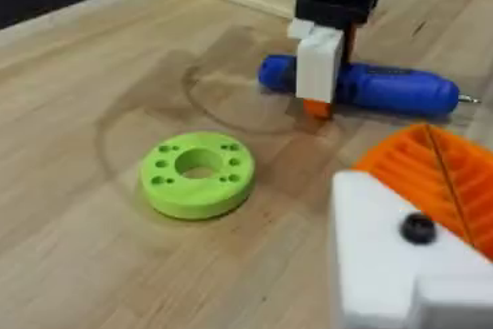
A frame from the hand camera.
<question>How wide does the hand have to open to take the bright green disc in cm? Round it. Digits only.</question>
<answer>8</answer>
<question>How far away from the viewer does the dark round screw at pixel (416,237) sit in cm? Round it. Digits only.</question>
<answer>11</answer>
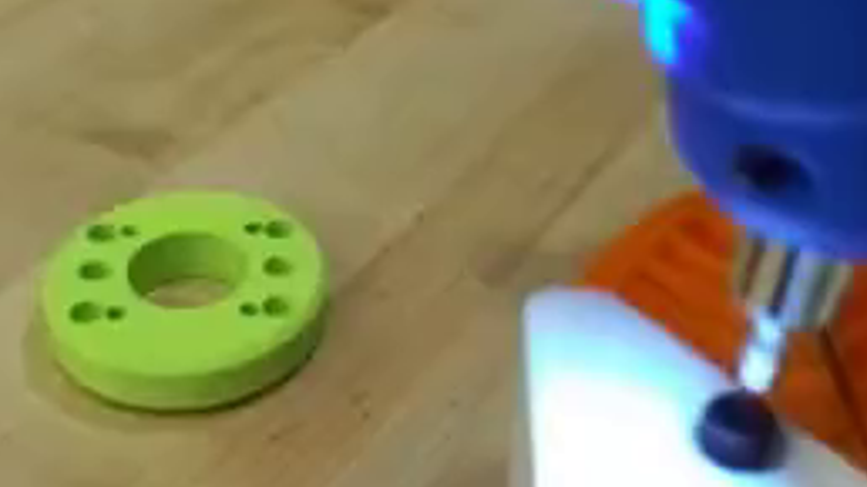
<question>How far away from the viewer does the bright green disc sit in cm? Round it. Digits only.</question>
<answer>36</answer>
